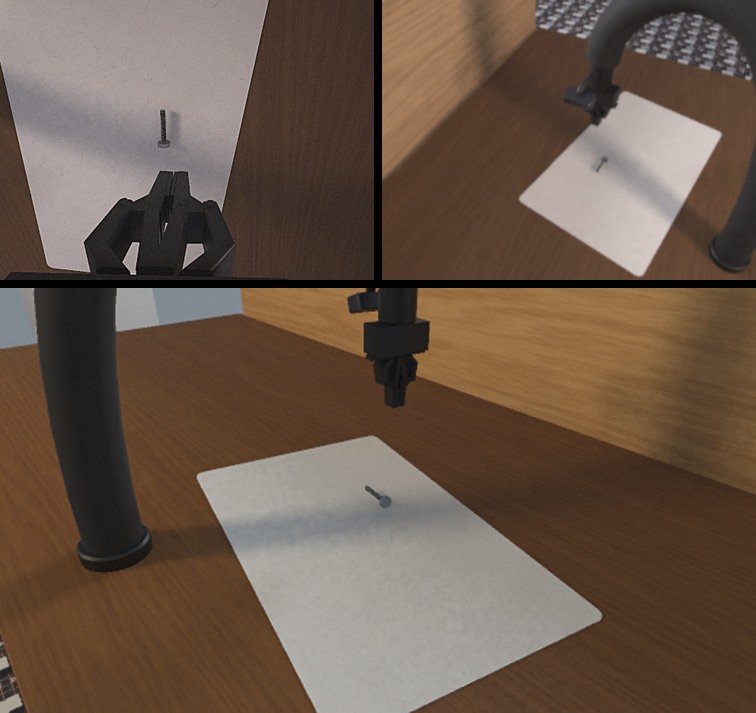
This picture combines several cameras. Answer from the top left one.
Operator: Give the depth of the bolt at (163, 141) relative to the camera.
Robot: ~27.2 cm
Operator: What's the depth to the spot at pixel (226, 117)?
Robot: ~26.8 cm
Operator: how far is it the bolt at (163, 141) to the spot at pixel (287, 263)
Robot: ~36.1 cm
